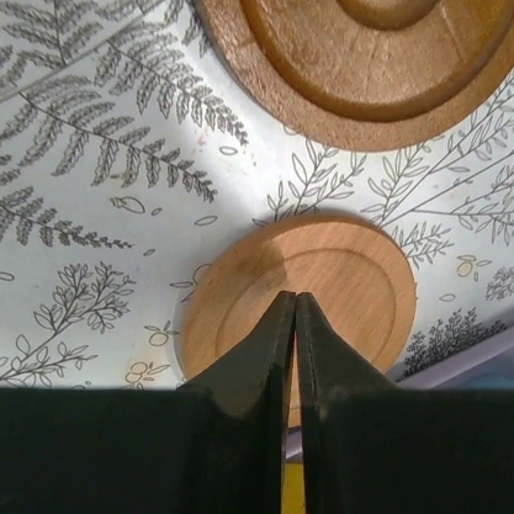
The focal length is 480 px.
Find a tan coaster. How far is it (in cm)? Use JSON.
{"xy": [327, 282], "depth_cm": 16.6}
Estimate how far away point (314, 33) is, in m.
0.127
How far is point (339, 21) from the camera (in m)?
0.129
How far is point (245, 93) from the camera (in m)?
0.136
